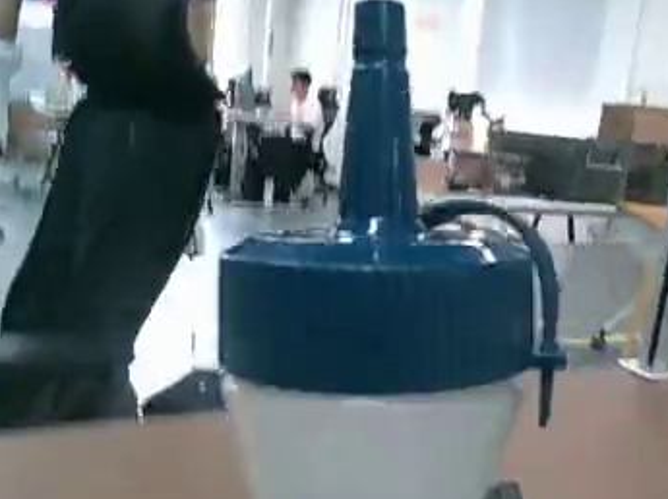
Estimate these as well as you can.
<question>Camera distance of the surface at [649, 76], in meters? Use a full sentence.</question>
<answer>The distance from the camera to the surface at [649, 76] is 4.21 m.</answer>
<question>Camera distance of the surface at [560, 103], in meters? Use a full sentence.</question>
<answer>The distance from the camera to the surface at [560, 103] is 4.84 m.</answer>
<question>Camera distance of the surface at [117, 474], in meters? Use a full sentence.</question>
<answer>The distance from the camera to the surface at [117, 474] is 0.46 m.</answer>
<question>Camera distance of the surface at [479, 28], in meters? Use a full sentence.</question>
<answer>The distance from the camera to the surface at [479, 28] is 5.53 m.</answer>
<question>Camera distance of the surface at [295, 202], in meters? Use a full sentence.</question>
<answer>The distance from the camera to the surface at [295, 202] is 5.96 m.</answer>
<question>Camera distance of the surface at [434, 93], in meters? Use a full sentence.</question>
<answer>The distance from the camera to the surface at [434, 93] is 5.77 m.</answer>
